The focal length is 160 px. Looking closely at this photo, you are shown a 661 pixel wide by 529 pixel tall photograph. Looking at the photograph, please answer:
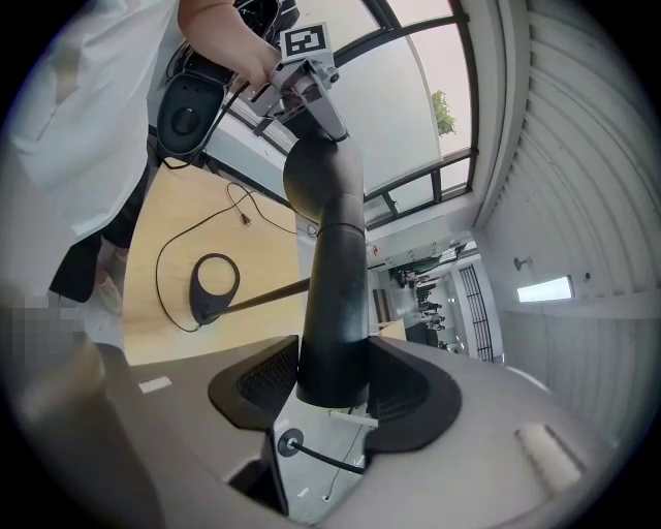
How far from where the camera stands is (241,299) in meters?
0.441

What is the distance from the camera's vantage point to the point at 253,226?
0.550m

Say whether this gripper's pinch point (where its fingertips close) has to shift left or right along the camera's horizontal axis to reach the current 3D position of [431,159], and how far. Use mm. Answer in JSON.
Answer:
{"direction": "right", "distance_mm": 1318}

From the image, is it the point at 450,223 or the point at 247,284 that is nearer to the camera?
the point at 247,284

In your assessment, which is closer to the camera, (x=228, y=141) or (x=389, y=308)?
(x=228, y=141)

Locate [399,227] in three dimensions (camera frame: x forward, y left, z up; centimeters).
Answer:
(277.7, -123.6, 63.9)

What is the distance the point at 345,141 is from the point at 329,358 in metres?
0.262

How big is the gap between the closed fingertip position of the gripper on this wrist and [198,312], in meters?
0.408

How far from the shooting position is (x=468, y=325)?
4.075 meters

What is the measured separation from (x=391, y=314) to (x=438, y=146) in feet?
10.795

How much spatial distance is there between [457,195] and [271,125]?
3.021 m

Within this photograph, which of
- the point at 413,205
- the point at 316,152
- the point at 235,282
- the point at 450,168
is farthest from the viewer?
the point at 413,205

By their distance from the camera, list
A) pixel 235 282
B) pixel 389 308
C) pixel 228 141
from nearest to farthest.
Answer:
pixel 235 282, pixel 228 141, pixel 389 308

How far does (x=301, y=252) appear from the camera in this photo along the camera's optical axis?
6.213 feet

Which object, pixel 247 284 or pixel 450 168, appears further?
pixel 450 168

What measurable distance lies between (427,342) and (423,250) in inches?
63.22

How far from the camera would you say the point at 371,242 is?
3038 millimetres

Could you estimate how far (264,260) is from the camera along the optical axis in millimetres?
556

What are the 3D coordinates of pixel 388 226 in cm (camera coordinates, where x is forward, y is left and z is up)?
(290.3, -107.5, 68.0)

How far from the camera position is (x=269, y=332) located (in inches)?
19.17

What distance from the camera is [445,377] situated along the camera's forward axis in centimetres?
4.9

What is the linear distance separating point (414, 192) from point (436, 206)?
57.4 cm

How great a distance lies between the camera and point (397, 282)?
4585mm

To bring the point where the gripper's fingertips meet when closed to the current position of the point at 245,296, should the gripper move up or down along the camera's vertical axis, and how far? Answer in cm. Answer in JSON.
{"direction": "down", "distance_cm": 5.8}

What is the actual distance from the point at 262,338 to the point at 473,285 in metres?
6.413

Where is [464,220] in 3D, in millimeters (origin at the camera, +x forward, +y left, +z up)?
(2548, -2638, 830)

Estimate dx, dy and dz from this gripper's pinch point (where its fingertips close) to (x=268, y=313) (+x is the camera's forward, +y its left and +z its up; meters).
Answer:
(0.398, 0.223, -0.129)
